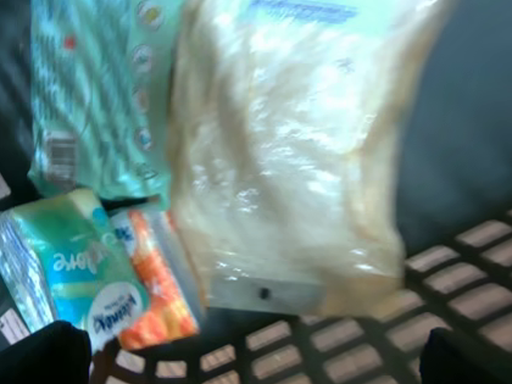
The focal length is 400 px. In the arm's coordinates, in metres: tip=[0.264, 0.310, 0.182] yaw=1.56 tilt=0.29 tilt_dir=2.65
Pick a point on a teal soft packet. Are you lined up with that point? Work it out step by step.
Teal soft packet: pixel (55, 245)
Spot straight below the gripper: (216, 218)
Gap right in the image ≈ -0.075 m
Gap up in the image ≈ -0.003 m
Image right, in the arm's axes = (cos(yaw), sin(yaw)) = (cos(1.56), sin(1.56)) = (0.011, 1.000)
Image up, in the arm's axes = (-sin(yaw), cos(yaw)) = (-1.000, 0.011)
Move = gap right × image right + gap up × image up = -0.075 × (0.011, 1.000) + (-0.003) × (-1.000, 0.011) = (0.002, -0.075) m
Target = tip + move = (0.264, 0.310) + (0.002, -0.075) = (0.266, 0.235) m
Length of the move = √(0.002² + (-0.075)²) = 0.075 m
Lined up (within 0.02 m)? 0.075 ≥ 0.02, so no
